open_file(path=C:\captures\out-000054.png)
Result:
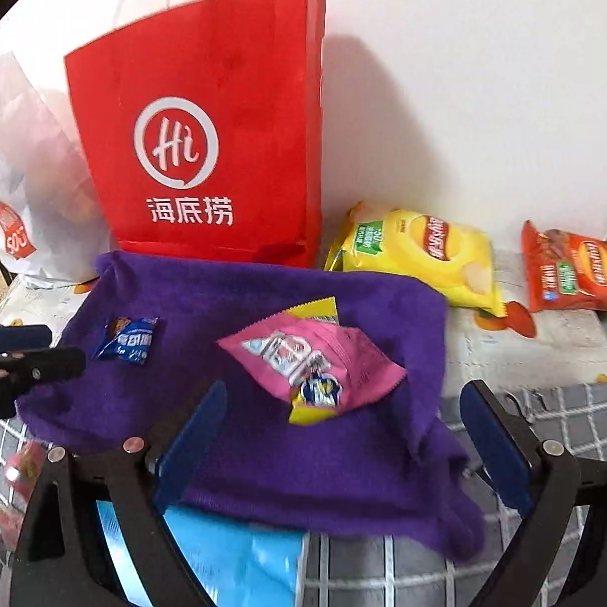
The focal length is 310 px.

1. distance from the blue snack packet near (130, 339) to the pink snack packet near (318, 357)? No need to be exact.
About 7 inches.
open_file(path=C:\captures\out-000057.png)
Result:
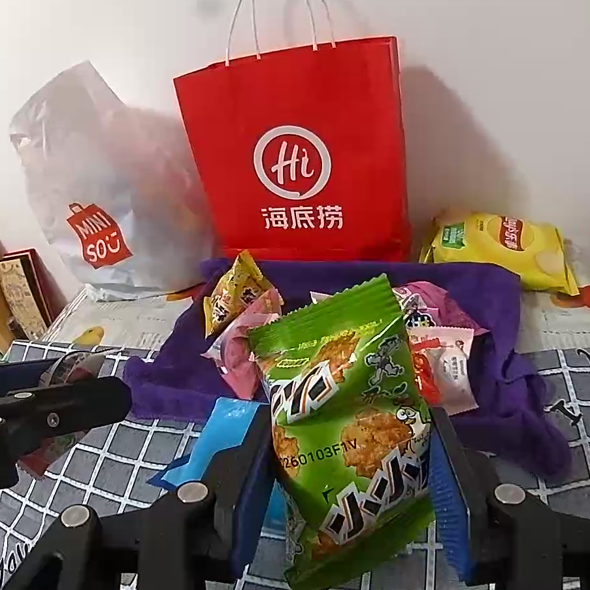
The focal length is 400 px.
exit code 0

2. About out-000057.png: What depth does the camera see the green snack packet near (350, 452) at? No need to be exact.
4 inches or so.
